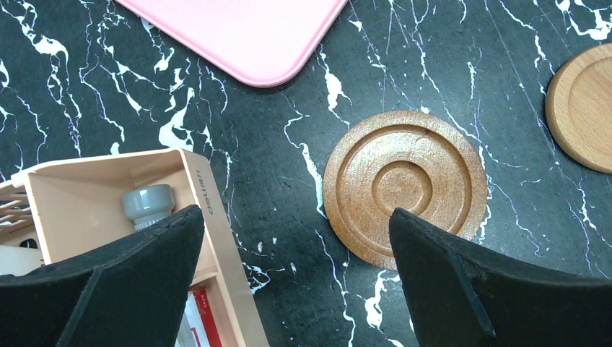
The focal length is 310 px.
1. How far is the ringed brown wooden coaster at (404, 164) beyond where the jaws currently end, along the gripper axis (mm)? Just the number.
63
2. Tell me whether the ringed brown wooden coaster at (404, 164) is left or right of the end effector.
right
